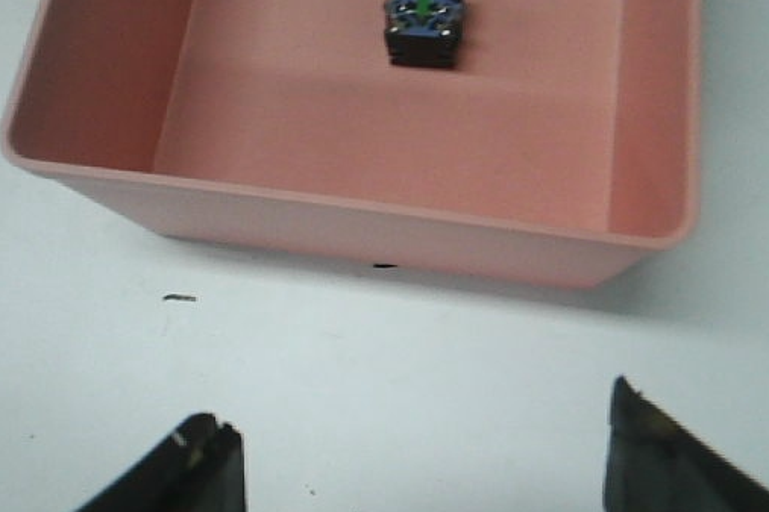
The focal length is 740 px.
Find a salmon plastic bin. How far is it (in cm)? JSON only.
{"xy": [208, 87], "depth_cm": 38.0}
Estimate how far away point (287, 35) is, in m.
0.388
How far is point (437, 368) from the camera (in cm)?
34.3
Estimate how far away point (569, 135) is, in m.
0.370
